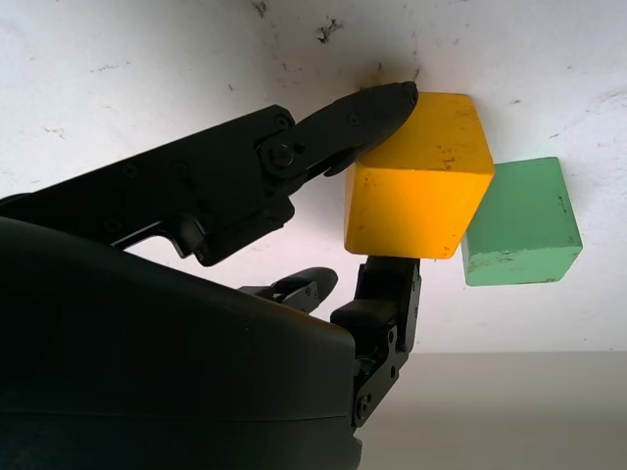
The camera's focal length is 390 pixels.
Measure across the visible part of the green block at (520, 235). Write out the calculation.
Actual size ≈ 6.4 cm
Opposite edges: (512, 162), (526, 283)
Size in the image = sqrt((526 - 512)^2 + (283 - 162)^2) = 122 px
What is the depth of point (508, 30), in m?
0.131
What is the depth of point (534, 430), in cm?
64.7
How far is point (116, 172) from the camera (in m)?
0.073
